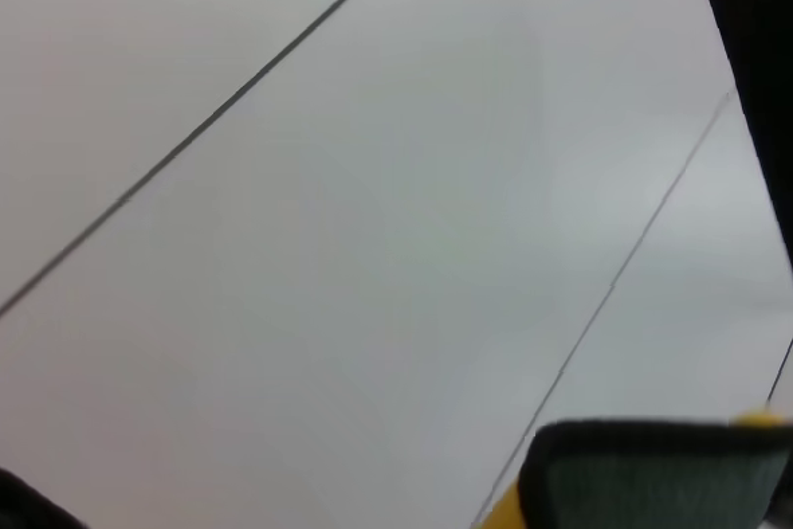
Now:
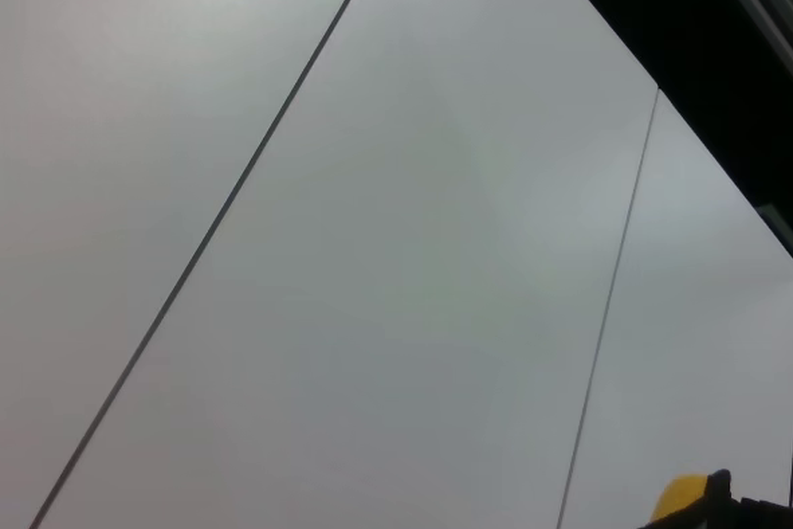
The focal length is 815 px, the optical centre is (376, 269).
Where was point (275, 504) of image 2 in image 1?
[252, 355]
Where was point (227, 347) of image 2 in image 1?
[251, 188]
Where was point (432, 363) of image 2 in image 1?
[439, 273]
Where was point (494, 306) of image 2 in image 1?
[514, 240]
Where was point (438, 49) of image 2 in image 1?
out of view
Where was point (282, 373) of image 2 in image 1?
[295, 233]
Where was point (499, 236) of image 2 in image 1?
[541, 173]
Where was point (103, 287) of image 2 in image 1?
[148, 84]
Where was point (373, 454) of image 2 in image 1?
[358, 340]
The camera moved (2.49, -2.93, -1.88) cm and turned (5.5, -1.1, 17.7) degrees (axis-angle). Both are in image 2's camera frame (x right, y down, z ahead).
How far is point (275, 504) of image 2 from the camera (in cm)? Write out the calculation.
In image 1: (252, 355)
Lens distortion: small
Corrected for the turn = (252, 355) rotated by (-5.5, 1.1, -17.7) degrees = (310, 466)
Parallax in y = 466 - 504 = -38 px
Pixels from centre = 466 - 269 = 197 px
Depth = (focal length * move down - pixels from centre * move ahead) / parallax = (815 * (-2.93) - 197 * (-1.88)) / (-38) = (-2387.95 - (-370.36)) / (-38) = -2017.59 / (-38) = 53.1 cm
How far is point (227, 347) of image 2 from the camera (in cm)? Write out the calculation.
In image 1: (251, 188)
Lens distortion: small
Corrected for the turn = (251, 188) rotated by (-5.5, 1.1, -17.7) degrees = (260, 305)
Parallax in y = 305 - 347 = -42 px
Pixels from centre = 305 - 269 = 36 px
Depth = (focal length * move down - pixels from centre * move ahead) / parallax = (815 * (-2.93) - 36 * (-1.88)) / (-42) = (-2387.95 - (-67.68)) / (-42) = -2320.27 / (-42) = 55.2 cm
